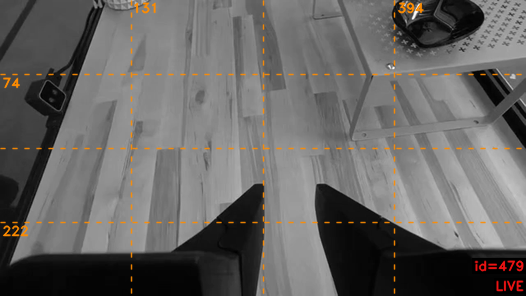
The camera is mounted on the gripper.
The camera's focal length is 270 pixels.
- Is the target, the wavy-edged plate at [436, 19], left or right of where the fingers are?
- right
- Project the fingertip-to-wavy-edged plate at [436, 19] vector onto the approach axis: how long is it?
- 22.5 centimeters
